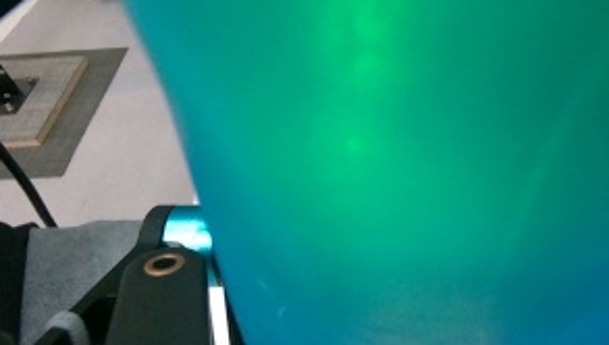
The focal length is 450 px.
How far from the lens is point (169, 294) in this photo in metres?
0.072

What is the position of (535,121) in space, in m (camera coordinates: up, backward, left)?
(0.005, -0.040, -0.021)

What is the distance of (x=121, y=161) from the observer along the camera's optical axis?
65.59 inches

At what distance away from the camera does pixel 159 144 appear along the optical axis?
1699 millimetres

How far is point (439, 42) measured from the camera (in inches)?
1.45

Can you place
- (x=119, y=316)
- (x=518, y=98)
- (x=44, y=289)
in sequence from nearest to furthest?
(x=518, y=98)
(x=119, y=316)
(x=44, y=289)

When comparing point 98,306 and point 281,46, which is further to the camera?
point 98,306

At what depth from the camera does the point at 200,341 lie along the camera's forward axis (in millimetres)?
64

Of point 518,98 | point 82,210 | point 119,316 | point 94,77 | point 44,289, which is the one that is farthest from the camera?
point 94,77

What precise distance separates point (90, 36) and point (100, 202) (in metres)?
1.189

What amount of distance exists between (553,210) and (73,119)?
2.057m

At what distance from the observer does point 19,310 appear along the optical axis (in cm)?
32.9

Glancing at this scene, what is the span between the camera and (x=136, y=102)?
1.893 metres

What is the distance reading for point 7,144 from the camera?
1794 mm

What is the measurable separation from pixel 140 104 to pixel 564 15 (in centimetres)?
197.9

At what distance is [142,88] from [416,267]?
2059 mm

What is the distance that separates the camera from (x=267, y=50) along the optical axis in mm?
42

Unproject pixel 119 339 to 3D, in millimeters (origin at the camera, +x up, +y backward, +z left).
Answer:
(-22, -64, 25)

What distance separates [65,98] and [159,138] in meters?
0.550

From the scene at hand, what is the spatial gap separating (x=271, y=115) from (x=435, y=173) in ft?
0.057

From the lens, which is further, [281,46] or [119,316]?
[119,316]

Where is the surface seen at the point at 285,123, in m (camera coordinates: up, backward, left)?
(0.005, -0.045, 0.002)

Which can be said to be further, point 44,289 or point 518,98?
point 44,289
